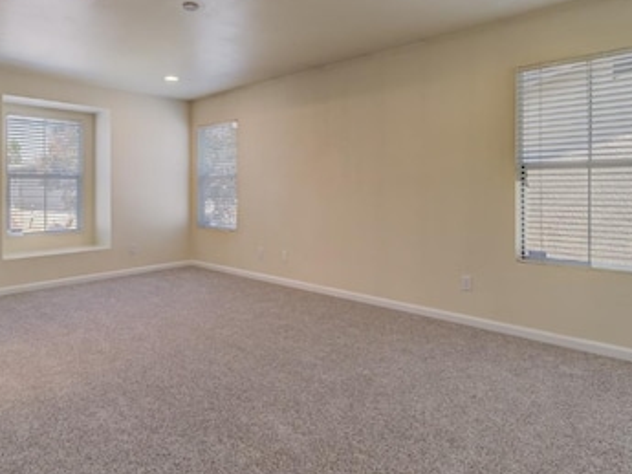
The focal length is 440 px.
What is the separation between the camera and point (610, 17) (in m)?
3.13

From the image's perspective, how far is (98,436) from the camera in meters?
2.09

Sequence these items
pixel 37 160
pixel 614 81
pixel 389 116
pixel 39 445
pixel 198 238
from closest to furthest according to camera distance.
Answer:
pixel 39 445 < pixel 614 81 < pixel 389 116 < pixel 37 160 < pixel 198 238

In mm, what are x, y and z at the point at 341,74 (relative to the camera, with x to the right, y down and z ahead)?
(240, -1770, 4569)

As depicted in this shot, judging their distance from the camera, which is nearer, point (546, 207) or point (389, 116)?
point (546, 207)

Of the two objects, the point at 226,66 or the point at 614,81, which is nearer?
the point at 614,81

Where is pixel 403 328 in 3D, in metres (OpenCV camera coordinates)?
(0.69, 0.73, 3.88)

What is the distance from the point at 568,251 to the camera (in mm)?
3518

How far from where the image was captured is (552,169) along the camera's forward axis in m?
3.50

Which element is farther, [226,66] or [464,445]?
[226,66]

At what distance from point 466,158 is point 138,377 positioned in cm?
305

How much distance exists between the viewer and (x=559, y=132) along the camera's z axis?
3425 millimetres

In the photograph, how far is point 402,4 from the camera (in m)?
3.09

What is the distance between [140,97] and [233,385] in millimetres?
4473

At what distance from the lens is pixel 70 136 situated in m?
5.33

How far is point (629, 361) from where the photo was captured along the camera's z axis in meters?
3.33

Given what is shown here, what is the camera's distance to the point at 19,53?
12.4 feet

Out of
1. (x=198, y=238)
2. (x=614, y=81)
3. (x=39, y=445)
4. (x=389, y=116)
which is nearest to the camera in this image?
(x=39, y=445)

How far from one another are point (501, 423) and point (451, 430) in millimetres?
280

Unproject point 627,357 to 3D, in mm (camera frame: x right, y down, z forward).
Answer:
(2041, 768, 3342)

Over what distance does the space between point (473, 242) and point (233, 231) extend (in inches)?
124

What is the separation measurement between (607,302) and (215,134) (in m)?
4.75

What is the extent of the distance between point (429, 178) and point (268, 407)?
2510 mm
